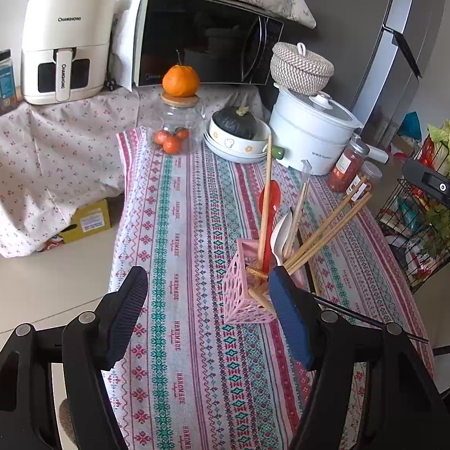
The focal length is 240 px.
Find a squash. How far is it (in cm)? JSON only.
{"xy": [236, 121], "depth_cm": 49.7}
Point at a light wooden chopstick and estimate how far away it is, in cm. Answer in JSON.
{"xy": [260, 262], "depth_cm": 25.5}
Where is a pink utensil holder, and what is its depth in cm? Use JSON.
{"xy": [240, 308], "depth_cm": 24.8}
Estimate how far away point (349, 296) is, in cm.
34.8
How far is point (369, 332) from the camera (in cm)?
6.4
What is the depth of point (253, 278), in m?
0.253
